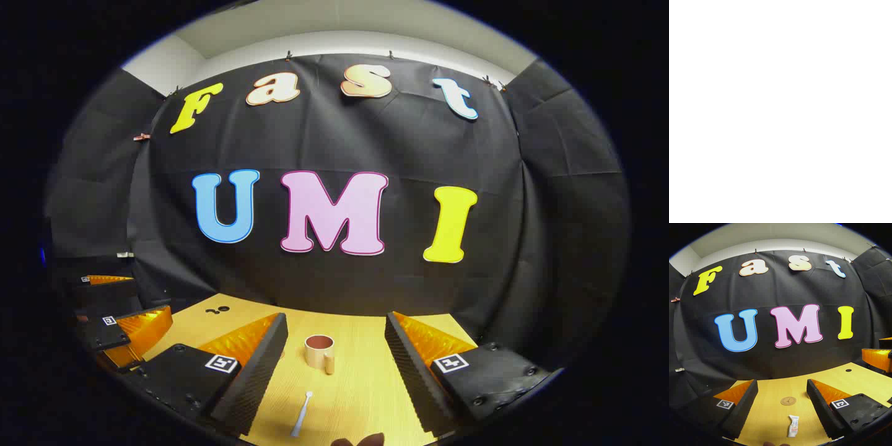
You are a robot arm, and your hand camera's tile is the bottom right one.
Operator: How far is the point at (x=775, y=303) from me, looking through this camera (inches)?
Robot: 26 inches
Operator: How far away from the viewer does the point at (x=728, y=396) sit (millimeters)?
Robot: 82 millimeters
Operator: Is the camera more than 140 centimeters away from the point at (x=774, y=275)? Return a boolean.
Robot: False
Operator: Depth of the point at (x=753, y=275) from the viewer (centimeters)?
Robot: 66 centimeters
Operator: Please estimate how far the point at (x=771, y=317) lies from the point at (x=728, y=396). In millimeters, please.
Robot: 628 millimeters
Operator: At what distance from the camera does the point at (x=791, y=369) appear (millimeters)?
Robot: 714 millimeters
